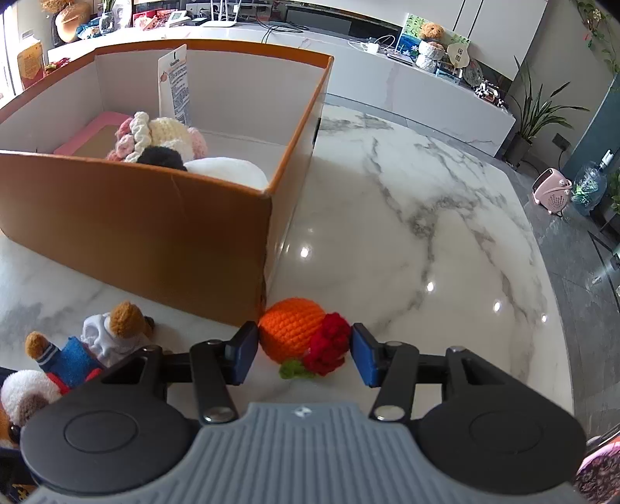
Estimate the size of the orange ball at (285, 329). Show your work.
Real span ~ 3.4 cm
Opposite edges: (270, 357), (303, 299)
Span in pixels = sqrt((303 - 270)**2 + (357 - 299)**2) = 67 px
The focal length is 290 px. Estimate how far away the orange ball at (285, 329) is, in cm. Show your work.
Distance from the camera = focal length * real span / span in pixels = 290 * 3.4 / 67 = 14.7 cm
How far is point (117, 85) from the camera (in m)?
0.249
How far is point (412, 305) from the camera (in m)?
0.220
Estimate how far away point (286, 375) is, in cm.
13.7
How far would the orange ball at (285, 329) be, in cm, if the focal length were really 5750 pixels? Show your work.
Distance from the camera = focal length * real span / span in pixels = 5750 * 3.4 / 67 = 291.8 cm
